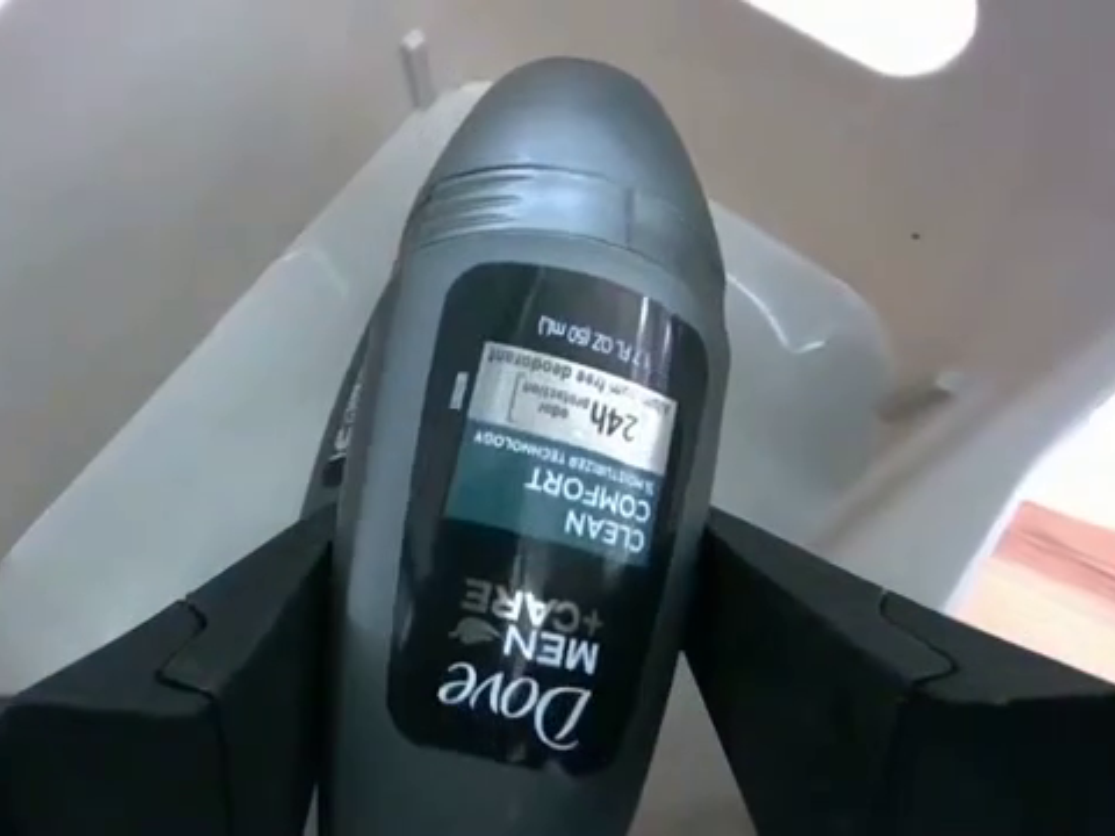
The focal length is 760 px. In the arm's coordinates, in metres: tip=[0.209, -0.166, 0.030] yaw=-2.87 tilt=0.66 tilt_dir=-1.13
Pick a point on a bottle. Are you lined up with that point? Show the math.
Bottle: at (528, 426)
Going straight down, the gripper lands at: (526, 542)
Error right in the picture ≈ 0.002 m
Error up in the picture ≈ 0.008 m
Picture right, in the arm's axes = (cos(yaw), sin(yaw)) = (cos(-2.87), sin(-2.87)) = (-0.963, -0.268)
Picture up, in the arm's axes = (-sin(yaw), cos(yaw)) = (0.268, -0.963)
Move = error right × picture right + error up × picture up = 0.002 × (-0.963, -0.268) + 0.008 × (0.268, -0.963) = (0.000, -0.008) m
Goal = tip + move = (0.209, -0.166) + (0.000, -0.008) = (0.209, -0.174) m
Length of the move = √(0.000² + (-0.008)²) = 0.008 m
Lined up (within 0.02 m)? 0.008 < 0.02, so yes
